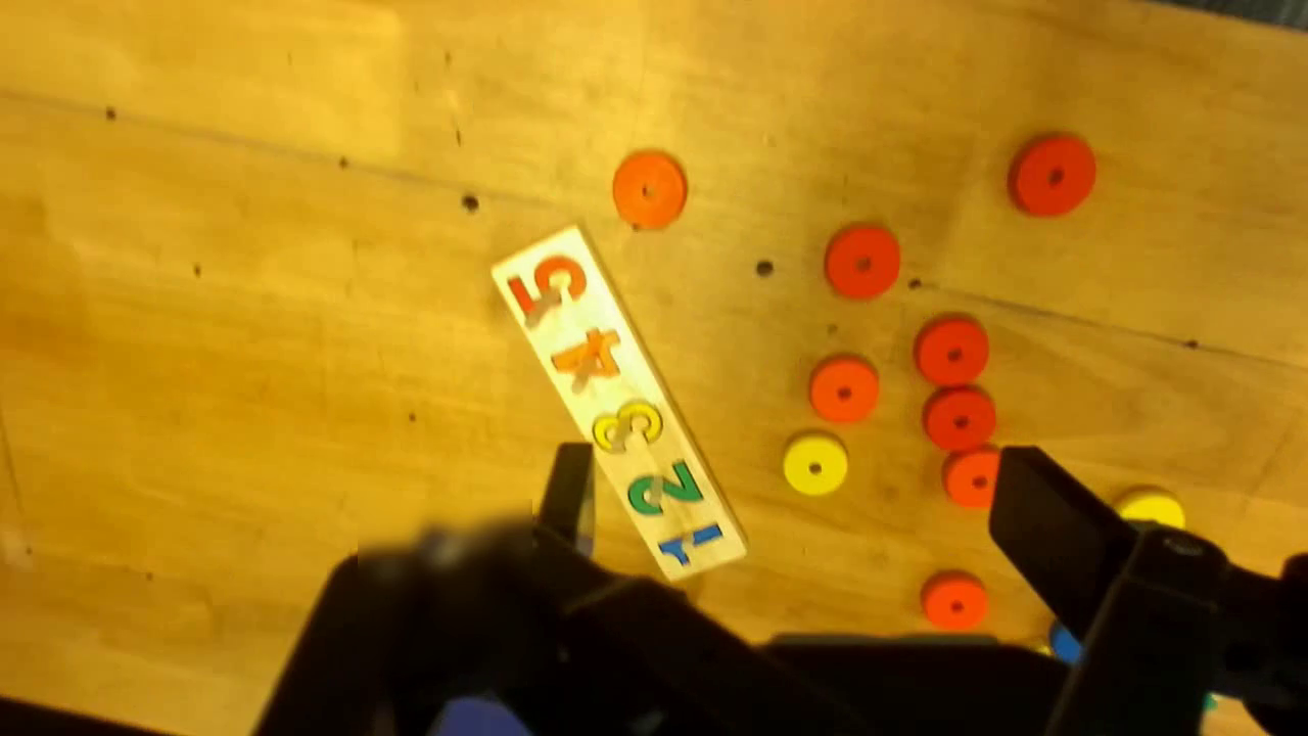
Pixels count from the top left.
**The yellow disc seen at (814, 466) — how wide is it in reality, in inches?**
~1.4 inches

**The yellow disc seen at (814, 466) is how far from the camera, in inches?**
~16.9 inches

